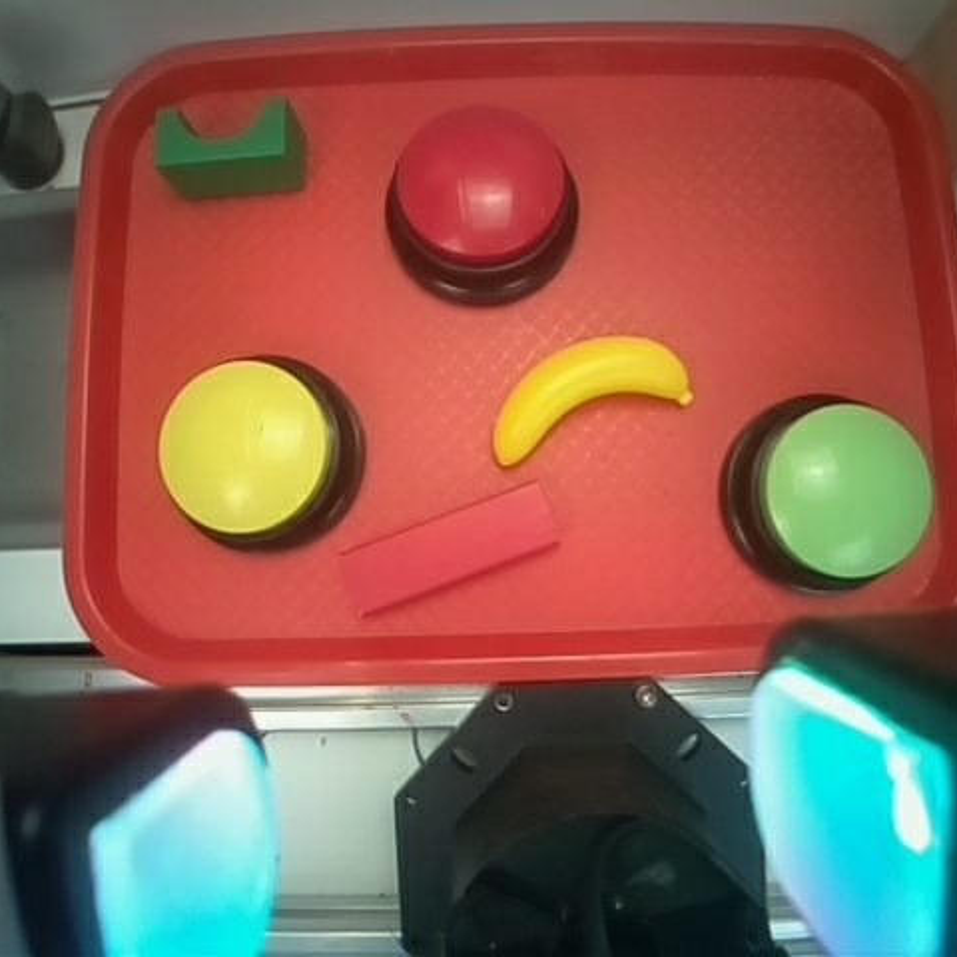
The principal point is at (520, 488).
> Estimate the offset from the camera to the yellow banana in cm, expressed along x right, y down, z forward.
(2.6, -4.1, 27.6)
